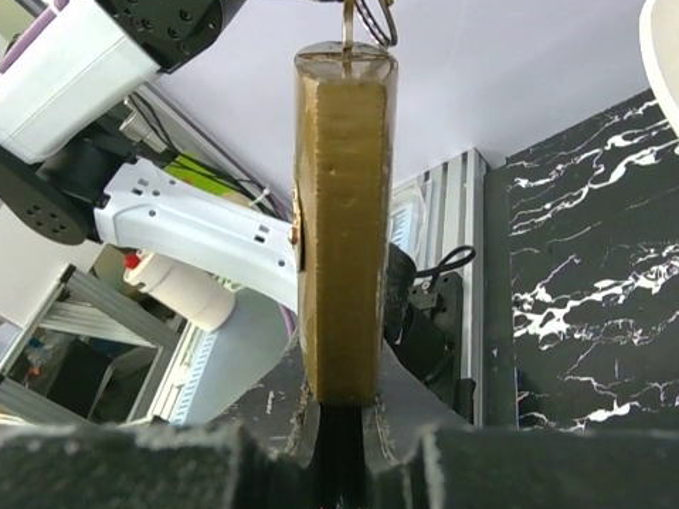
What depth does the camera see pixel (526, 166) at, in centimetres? 62.0
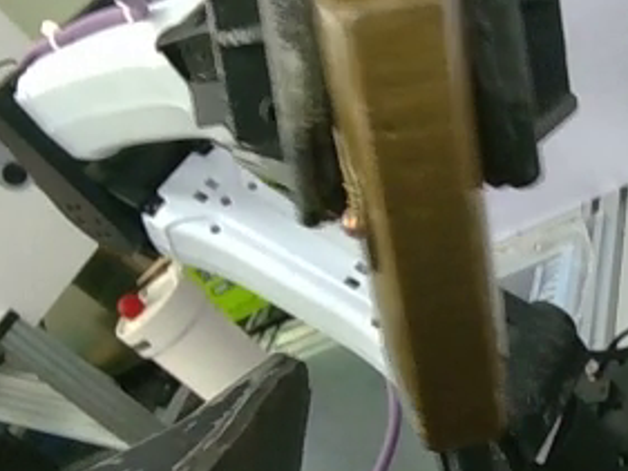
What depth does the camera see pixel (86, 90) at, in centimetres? 44.4
